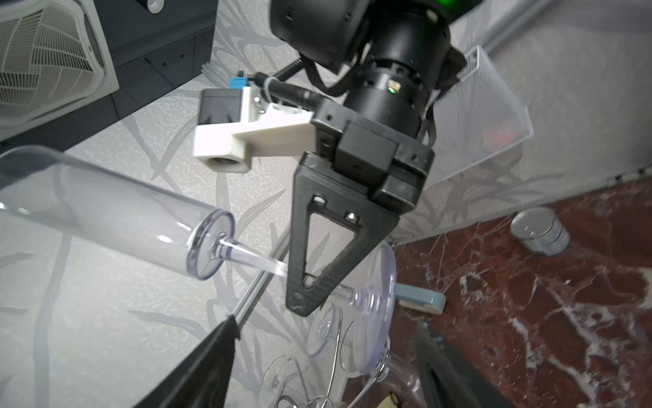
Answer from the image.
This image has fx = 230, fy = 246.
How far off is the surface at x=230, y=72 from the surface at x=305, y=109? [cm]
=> About 82.0 cm.
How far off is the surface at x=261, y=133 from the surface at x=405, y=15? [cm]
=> About 12.2 cm.
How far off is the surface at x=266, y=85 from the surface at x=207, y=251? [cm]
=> About 10.9 cm.
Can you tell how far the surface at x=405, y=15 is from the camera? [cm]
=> About 15.3 cm.
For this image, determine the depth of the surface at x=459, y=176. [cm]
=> About 68.6 cm.
